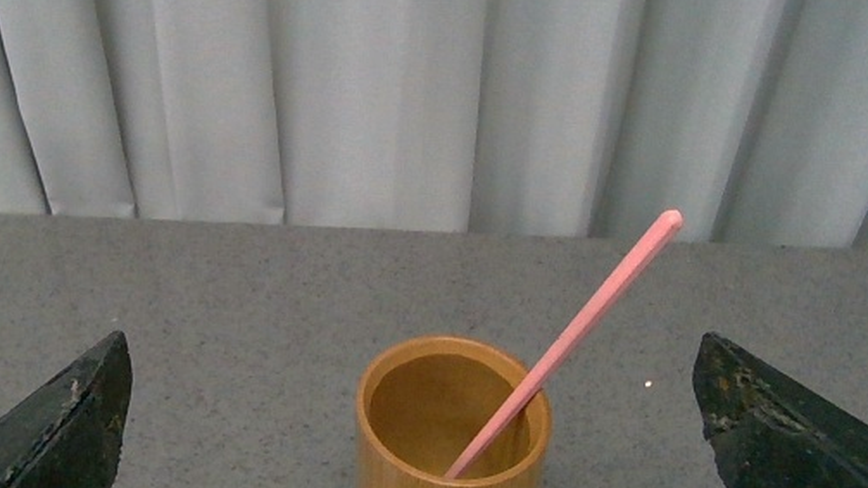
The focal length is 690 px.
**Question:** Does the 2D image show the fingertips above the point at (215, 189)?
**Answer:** no

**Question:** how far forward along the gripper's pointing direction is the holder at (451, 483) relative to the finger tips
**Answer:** about 97 millimetres

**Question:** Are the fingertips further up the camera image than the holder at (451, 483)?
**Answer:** yes

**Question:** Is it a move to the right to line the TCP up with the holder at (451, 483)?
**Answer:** yes

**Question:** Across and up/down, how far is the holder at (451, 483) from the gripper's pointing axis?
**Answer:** 33 millimetres right, then 157 millimetres down

